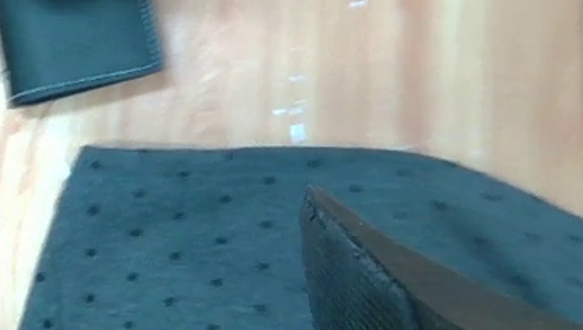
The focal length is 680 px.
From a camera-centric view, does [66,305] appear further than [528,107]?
No

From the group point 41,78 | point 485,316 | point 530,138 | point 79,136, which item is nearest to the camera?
point 485,316

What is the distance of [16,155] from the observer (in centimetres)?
31.5

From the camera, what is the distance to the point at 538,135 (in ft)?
1.114

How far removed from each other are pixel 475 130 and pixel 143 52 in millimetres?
160

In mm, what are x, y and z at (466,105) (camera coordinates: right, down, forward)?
(80, -29, 338)

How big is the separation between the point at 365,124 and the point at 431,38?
5.3cm

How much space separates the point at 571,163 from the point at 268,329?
0.162m

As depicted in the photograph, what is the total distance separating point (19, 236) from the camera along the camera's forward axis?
31.3 centimetres

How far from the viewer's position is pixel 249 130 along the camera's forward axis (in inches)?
12.87

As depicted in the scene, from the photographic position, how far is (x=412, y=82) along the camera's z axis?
33.6cm

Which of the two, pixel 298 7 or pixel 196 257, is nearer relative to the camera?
pixel 196 257

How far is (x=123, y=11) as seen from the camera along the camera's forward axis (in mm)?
304

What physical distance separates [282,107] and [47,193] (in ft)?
0.399

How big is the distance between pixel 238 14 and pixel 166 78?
0.048 meters

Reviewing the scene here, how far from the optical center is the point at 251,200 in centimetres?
32.1

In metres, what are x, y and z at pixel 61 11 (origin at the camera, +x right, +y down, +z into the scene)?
(-0.108, -0.072, 0.301)

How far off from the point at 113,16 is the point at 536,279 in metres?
0.222

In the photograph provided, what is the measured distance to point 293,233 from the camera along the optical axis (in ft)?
1.056

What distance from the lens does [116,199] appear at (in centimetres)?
30.0

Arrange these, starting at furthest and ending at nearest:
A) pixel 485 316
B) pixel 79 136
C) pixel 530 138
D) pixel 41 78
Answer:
1. pixel 530 138
2. pixel 79 136
3. pixel 41 78
4. pixel 485 316

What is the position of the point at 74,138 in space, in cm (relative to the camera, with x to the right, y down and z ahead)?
(-10.6, -1.3, 31.9)
